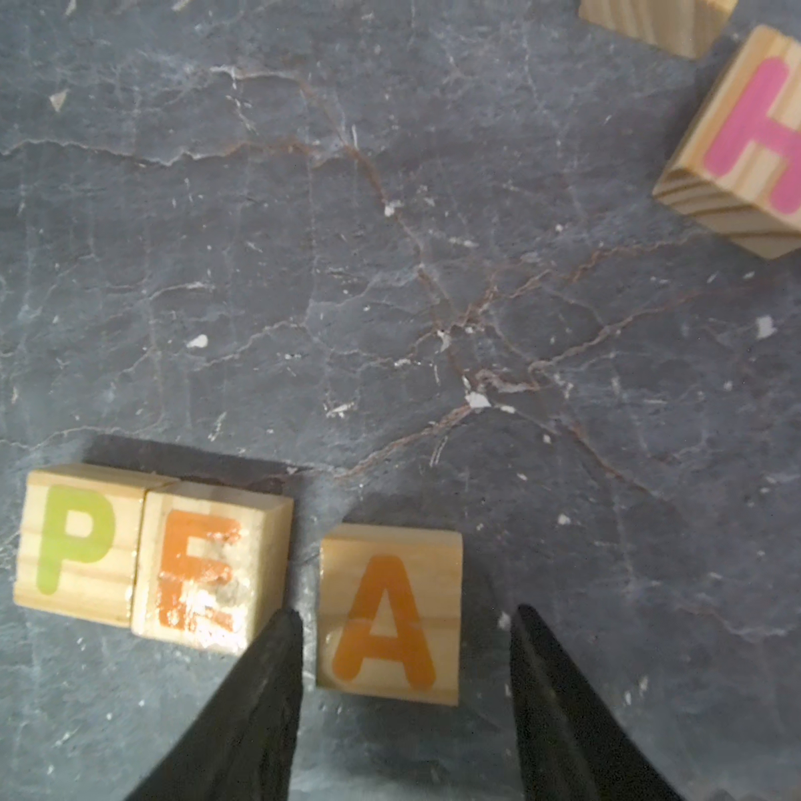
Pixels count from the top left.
If motion from the cube at pixel <215, 532>'s position to the sign block at pixel <82, 507>'s position continued one more equal step, would it end up to the right or left of the sign block at pixel <82, 507>?
(A) right (B) left
B
Should someone push the cube at pixel <215, 532> leftward, as the camera sees it, to bring it within the gripper's reach?
(A) no (B) yes
A
If someone said the camera shows the sign block at pixel <82, 507> on the gripper's left, would you agree or disagree?
(A) agree (B) disagree
A
